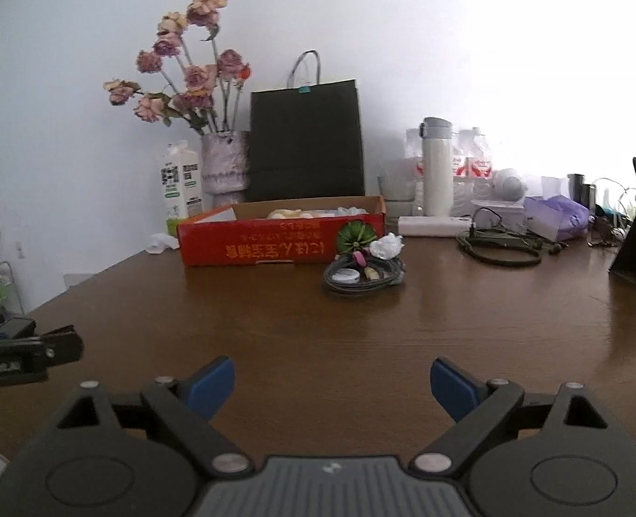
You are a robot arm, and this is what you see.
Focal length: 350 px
Given the spot at pixel [164, 82] and the spot at pixel [378, 62], the farther one from the lens is the spot at pixel [164, 82].
The Euclidean distance from the spot at pixel [484, 155] to the spot at pixel [488, 161] measures 17 millimeters.
The estimated distance from the spot at pixel [620, 324] to the spot at pixel [378, 62] is 742 millimeters.
The estimated depth of the spot at pixel [252, 173] from the camera is 764 millimeters.
The distance separating the spot at pixel [252, 173] and the spot at pixel [164, 82] is roughly 457 millimeters.
From the lens, the spot at pixel [488, 161] is about 709 millimeters away.
